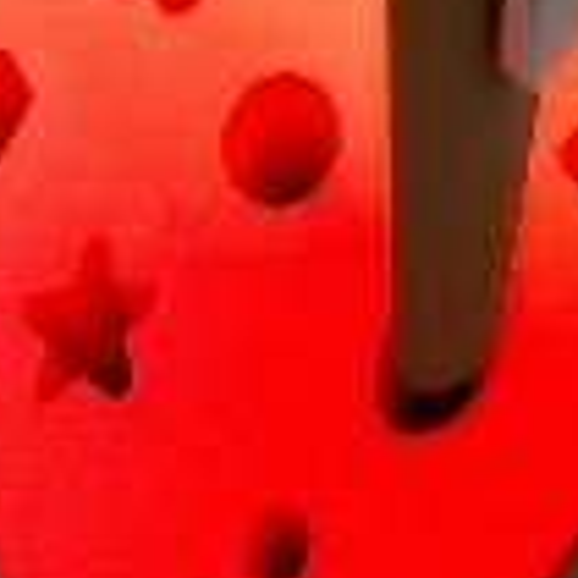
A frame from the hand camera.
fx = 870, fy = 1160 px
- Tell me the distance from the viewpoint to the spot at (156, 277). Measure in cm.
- about 24.8 centimetres
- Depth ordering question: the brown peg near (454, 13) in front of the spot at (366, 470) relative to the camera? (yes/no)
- yes
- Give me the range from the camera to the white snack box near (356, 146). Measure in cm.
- The camera can't see the white snack box from here.
